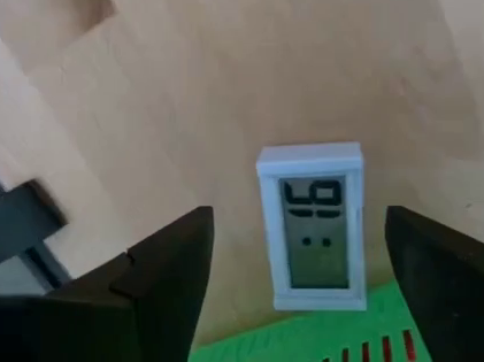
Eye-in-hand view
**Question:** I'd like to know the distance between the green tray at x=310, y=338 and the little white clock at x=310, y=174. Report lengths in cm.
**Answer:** 6.4 cm.

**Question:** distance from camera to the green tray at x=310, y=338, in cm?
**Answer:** 13.9 cm.

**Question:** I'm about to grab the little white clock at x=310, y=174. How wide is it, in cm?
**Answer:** 3.4 cm.

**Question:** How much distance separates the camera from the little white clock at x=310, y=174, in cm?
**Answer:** 12.7 cm.

